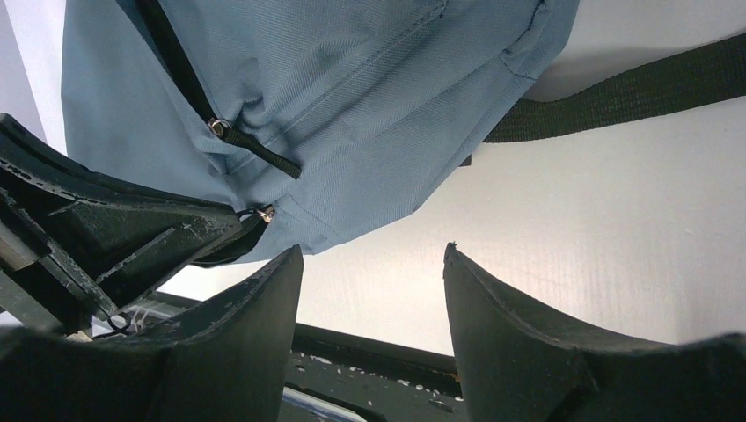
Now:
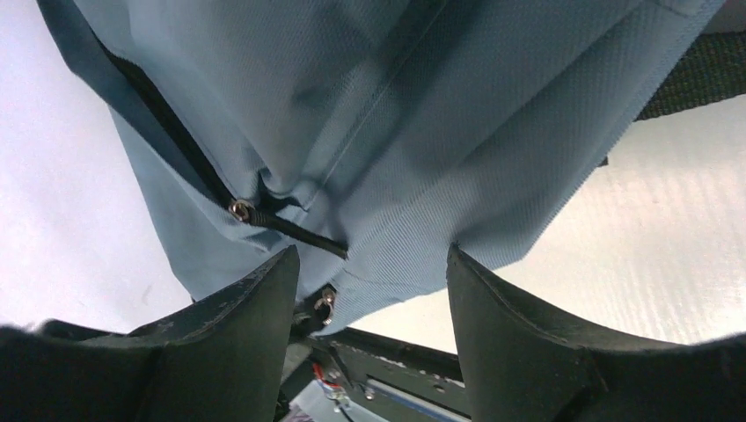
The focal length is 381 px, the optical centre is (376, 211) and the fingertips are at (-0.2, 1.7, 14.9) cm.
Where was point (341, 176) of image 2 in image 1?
[310, 121]
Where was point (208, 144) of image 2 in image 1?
[203, 72]
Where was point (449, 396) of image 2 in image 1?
[307, 375]
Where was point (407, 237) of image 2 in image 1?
[345, 174]
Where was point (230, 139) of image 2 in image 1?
[231, 73]
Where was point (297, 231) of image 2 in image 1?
[264, 152]
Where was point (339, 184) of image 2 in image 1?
[305, 126]
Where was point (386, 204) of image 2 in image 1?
[345, 141]
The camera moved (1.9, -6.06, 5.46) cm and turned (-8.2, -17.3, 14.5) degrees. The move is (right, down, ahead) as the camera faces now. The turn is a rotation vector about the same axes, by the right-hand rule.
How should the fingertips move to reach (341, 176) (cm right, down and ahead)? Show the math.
Match in image 1: (310, 121)
Lens distortion: small
Corrected for the turn = (310, 121) rotated by (8.2, 17.3, -14.5) degrees = (396, 69)
Parallax in y = 69 − 176 = -107 px
Pixels from centre = 69 − 211 = -142 px
Depth = (focal length × move down − pixels from centre × move ahead) ÷ parallax = (381 × (-6.06) − (-142) × 5.46) ÷ (-107) = (-2308.86 − (-775.32)) ÷ (-107) = -1533.54 ÷ (-107) = 14.3 cm
Right of the camera = (x − centre x) × depth ÷ focal length = (341 − 376) × 14.3 ÷ 381 = -1.3 cm
Down from the camera = (y − centre y) × depth ÷ focal length = (176 − 211) × 14.3 ÷ 381 = -1.3 cm
Offset = (right, down, depth) − fingertips = (-1.3, -1.3, 14.3) − (-0.2, 1.7, 14.9) = (-1.1, -3.0, -0.6) cm
If I closed now, would that point be between the fingertips? no
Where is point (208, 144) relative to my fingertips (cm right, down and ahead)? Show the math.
Match in image 1: (203, 72)
Lens distortion: small
Corrected for the turn = (203, 72) rotated by (8.2, 17.3, -14.5) degrees = (288, 57)
Parallax in y = 57 − 144 = -87 px
Pixels from centre = 57 − 211 = -154 px
Depth = (focal length × move down − pixels from centre × move ahead) ÷ parallax = (381 × (-6.06) − (-154) × 5.46) ÷ (-87) = (-2308.86 − (-840.84)) ÷ (-87) = -1468.02 ÷ (-87) = 16.9 cm
Right of the camera = (x − centre x) × depth ÷ focal length = (208 − 376) × 16.9 ÷ 381 = -7.5 cm
Down from the camera = (y − centre y) × depth ÷ focal length = (144 − 211) × 16.9 ÷ 381 = -3.0 cm
Offset = (right, down, depth) − fingertips = (-7.5, -3.0, 16.9) − (-0.2, 1.7, 14.9) = (-7.3, -4.7, 2.0) cm
If I closed now, would that point be between the fingertips? no
